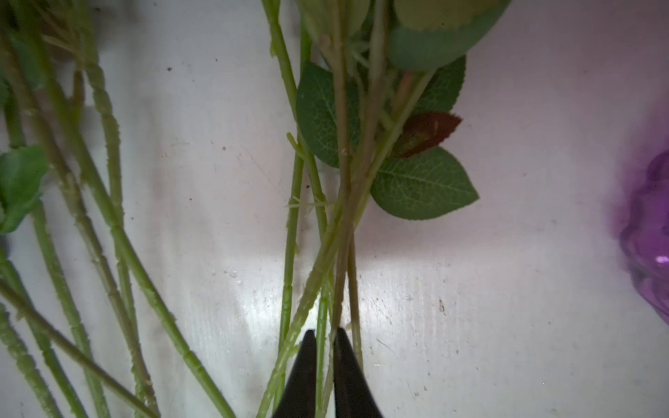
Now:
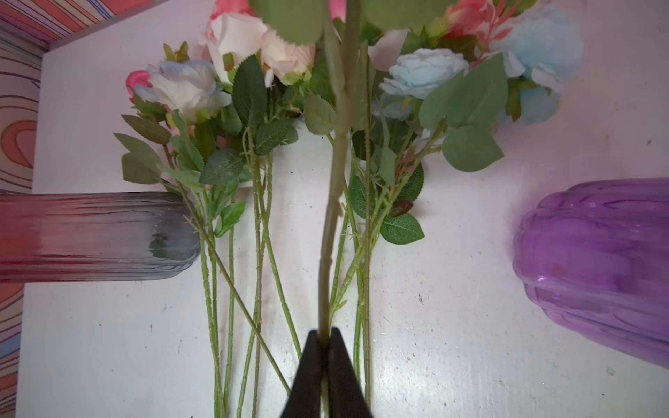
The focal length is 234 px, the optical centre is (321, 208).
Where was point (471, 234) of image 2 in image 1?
[544, 190]
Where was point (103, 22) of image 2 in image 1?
out of view
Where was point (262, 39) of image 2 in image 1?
out of view
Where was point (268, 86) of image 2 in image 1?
out of view
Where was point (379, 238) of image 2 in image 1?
[370, 206]
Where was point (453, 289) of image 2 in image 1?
[499, 288]
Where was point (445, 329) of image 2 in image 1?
[479, 349]
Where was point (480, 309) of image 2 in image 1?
[541, 315]
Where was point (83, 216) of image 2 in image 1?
out of view
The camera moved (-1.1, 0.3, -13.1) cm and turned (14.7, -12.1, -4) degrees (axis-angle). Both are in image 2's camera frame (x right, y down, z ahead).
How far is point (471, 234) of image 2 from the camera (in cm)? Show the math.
Same point in image 1: (544, 190)
Lens distortion: small
Corrected for the turn = (544, 190) rotated by (-14.7, 12.1, 4) degrees = (671, 277)
Parallax in x = 671 - 471 = 200 px
Pixels from centre = 671 - 321 = 350 px
Depth = (focal length · move right - pixels from centre · move ahead) / parallax = (234 · (-1.1) - 350 · (-13.1)) / 200 = (-257.4 - (-4585)) / 200 = 4327.6 / 200 = 21.6 cm
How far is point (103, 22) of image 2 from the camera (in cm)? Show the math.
Same point in image 1: out of view, so can't triangulate
Depth ≈ 43.3 cm
